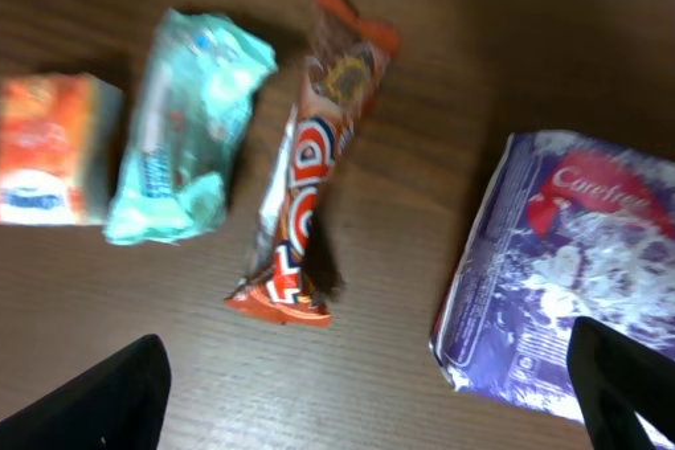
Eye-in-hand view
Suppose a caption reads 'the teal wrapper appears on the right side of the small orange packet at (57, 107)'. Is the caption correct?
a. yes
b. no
a
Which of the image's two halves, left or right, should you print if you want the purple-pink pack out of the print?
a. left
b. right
a
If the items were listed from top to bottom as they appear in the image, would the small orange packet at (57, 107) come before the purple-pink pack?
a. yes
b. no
a
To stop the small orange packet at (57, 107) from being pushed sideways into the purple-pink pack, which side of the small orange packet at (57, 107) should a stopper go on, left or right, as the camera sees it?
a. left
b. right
b
